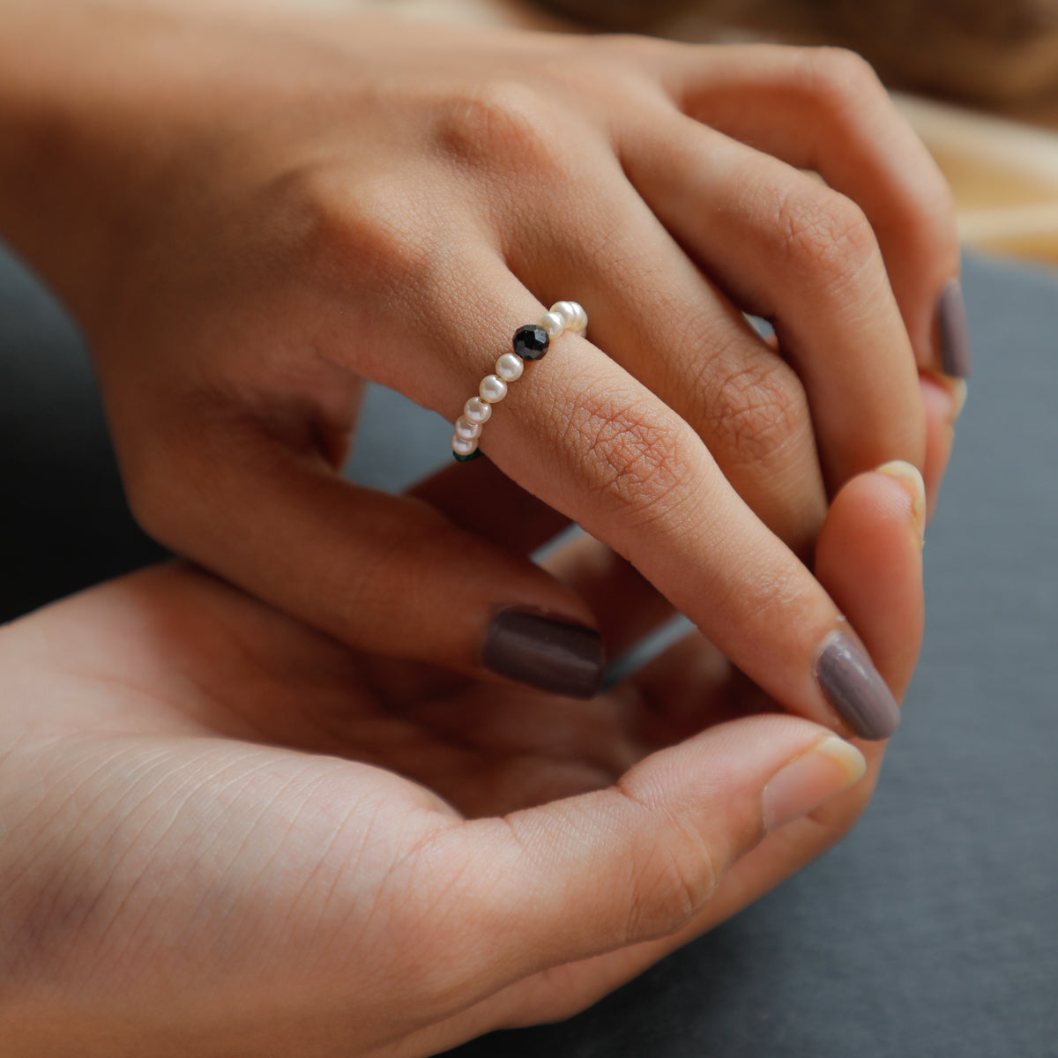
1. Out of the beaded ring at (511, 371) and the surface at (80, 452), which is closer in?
the beaded ring at (511, 371)
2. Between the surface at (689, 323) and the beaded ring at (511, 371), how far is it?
2.2 centimetres
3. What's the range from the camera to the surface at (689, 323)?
15.5 centimetres
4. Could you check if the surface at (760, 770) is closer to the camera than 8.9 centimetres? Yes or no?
no
